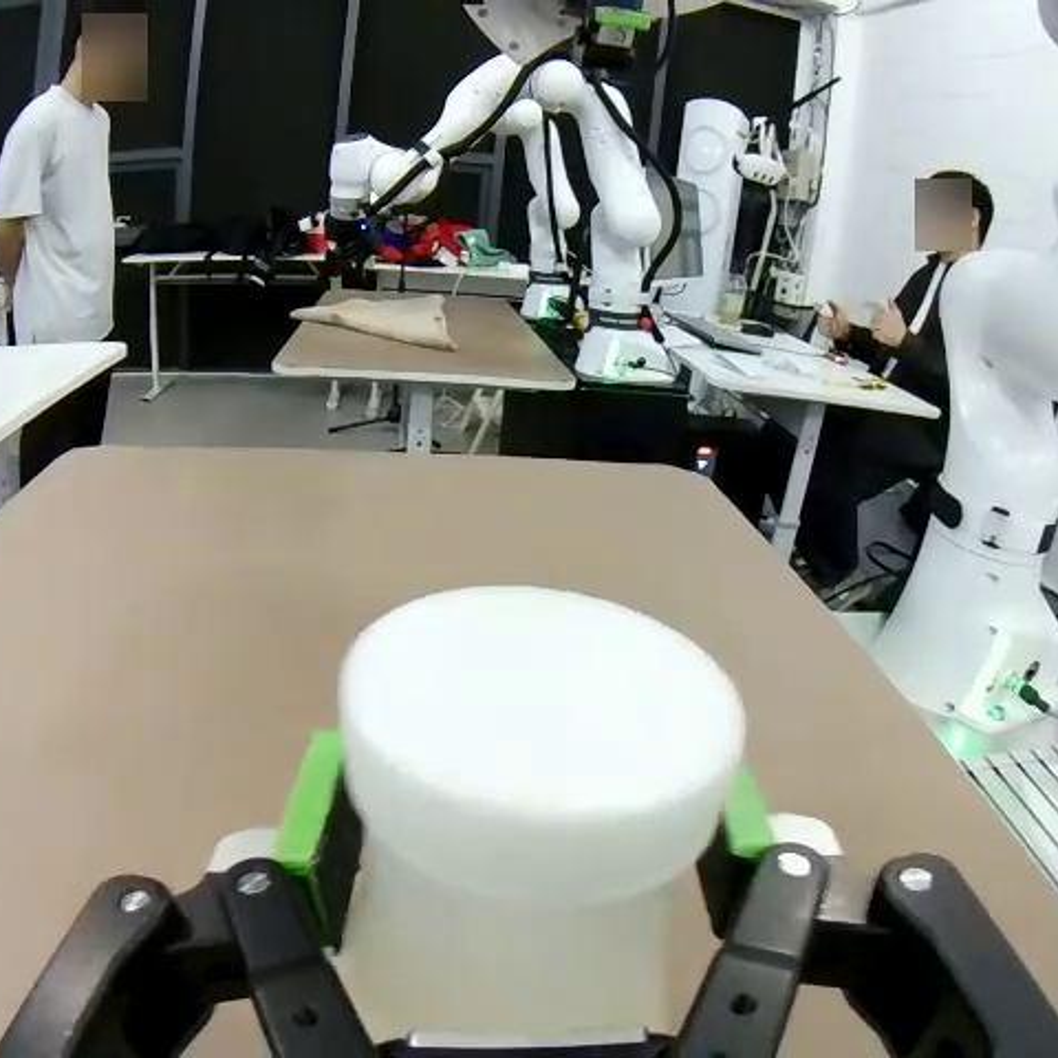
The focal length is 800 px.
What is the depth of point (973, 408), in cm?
56.9
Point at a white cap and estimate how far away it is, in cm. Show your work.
Location: (543, 739)
Endpoints: (343, 720), (734, 771)
Size in pixels = √((734 - 343)² + (771 - 720)²) = 394 px
Real size ≈ 4.9 cm
Distance = focal length · real size / size in pixels = 800 · 4.9 / 394 = 9.9 cm
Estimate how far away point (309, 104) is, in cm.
377.2
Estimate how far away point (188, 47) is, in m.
3.498
